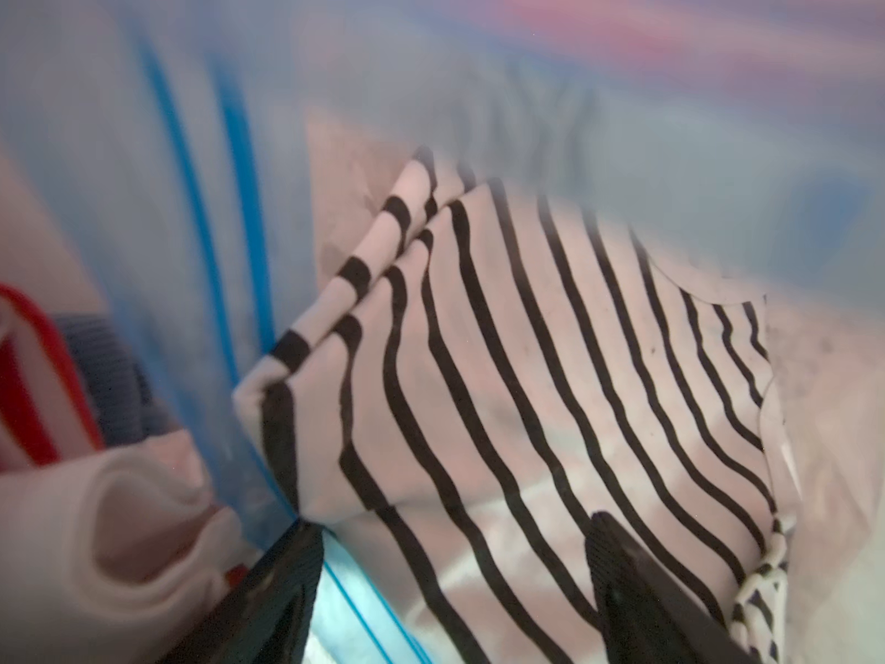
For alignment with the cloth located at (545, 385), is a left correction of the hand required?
No.
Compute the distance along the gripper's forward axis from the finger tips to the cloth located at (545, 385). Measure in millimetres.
55 millimetres.
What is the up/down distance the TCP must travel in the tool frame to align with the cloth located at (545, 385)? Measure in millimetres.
Up: 5 millimetres.
